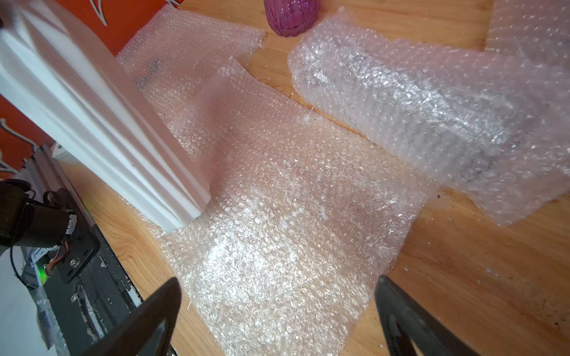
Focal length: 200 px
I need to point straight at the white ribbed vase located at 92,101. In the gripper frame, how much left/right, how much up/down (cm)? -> 16.5 to the left, then 6.3 up
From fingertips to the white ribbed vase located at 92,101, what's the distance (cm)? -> 21.3
